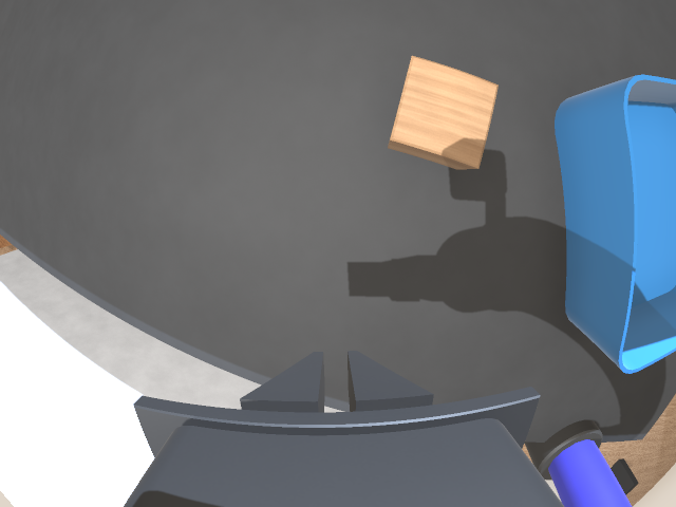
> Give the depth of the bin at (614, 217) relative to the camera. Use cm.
12.4 cm.
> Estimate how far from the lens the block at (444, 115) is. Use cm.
13.6 cm.
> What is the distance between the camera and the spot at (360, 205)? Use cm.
20.2 cm.
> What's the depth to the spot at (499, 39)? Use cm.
15.6 cm.
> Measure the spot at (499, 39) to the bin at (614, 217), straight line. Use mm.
142 mm.
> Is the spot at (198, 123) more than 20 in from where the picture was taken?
No.
